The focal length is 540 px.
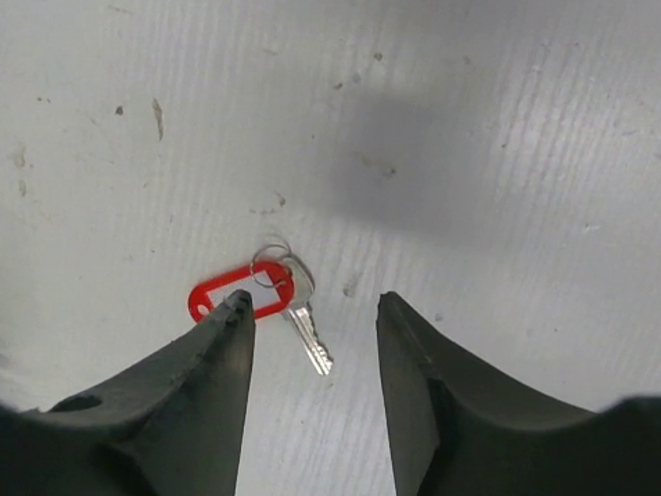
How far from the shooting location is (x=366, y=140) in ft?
0.63

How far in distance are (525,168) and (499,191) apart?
1.2 cm

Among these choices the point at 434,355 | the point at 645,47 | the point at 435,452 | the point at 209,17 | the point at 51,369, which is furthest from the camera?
the point at 51,369

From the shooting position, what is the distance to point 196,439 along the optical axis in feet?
0.26

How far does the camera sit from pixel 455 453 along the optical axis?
2.63 inches

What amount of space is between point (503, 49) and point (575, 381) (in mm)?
125

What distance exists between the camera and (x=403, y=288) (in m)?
0.21

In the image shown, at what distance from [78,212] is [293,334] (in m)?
0.10

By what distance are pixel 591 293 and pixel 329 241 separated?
0.10 meters

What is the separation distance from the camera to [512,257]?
19.5 centimetres

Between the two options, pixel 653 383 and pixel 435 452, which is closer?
pixel 435 452

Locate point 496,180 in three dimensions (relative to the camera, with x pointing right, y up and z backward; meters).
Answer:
(0.058, 0.023, -0.187)

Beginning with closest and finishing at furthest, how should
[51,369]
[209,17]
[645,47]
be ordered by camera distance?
[645,47] < [209,17] < [51,369]

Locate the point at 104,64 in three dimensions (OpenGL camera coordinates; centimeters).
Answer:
(-8.6, 7.0, -20.1)

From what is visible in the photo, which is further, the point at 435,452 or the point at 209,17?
the point at 209,17

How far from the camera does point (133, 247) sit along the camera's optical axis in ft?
0.74

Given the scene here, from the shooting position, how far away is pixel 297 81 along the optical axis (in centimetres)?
18.9

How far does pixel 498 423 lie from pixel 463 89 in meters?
0.14

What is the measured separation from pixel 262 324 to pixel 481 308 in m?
0.09

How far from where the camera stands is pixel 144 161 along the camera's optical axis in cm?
21.1

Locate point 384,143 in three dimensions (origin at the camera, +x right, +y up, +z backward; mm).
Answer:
(19, 37, -191)

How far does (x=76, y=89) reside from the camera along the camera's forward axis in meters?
0.21

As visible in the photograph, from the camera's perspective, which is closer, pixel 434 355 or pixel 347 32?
pixel 434 355
